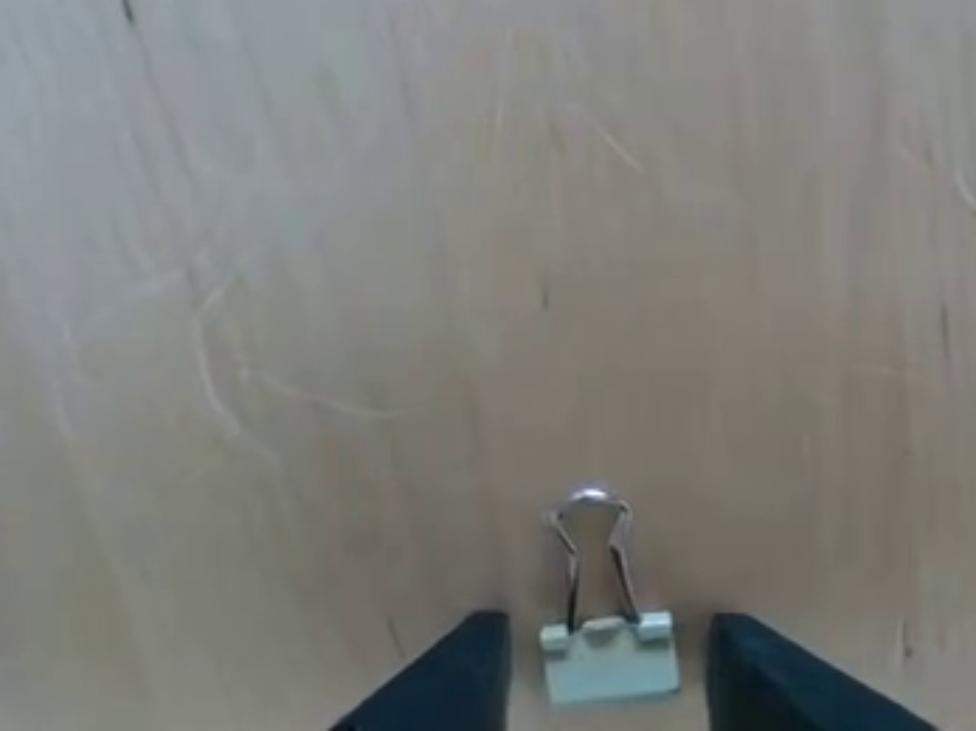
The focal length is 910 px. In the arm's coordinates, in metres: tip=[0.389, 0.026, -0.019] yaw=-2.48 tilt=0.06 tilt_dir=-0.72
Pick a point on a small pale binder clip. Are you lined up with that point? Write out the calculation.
Small pale binder clip: at (606, 659)
Where the gripper would land: (595, 657)
Offset right in the image ≈ 0.000 m
Offset up in the image ≈ 0.006 m
Image right, in the arm's axes = (cos(yaw), sin(yaw)) = (cos(-2.48), sin(-2.48)) = (-0.789, -0.614)
Image up, in the arm's axes = (-sin(yaw), cos(yaw)) = (0.614, -0.789)
Move = offset right × image right + offset up × image up = 0.000 × (-0.789, -0.614) + 0.006 × (0.614, -0.789) = (0.004, -0.005) m
Target = tip + move = (0.389, 0.026) + (0.004, -0.005) = (0.393, 0.021) m
Distance to move = √(0.004² + (-0.005)²) = 0.006 m
Lined up (within 0.02 m)? 0.006 < 0.02, so yes
